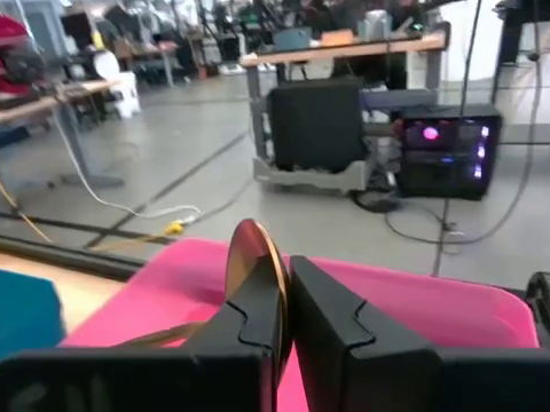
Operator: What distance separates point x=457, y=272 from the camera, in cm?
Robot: 164
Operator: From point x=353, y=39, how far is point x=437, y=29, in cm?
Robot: 48
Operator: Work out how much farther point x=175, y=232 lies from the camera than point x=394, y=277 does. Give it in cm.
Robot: 192
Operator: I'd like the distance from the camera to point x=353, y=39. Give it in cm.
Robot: 238
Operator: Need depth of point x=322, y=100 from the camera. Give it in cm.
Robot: 221
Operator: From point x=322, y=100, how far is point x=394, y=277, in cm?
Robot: 206
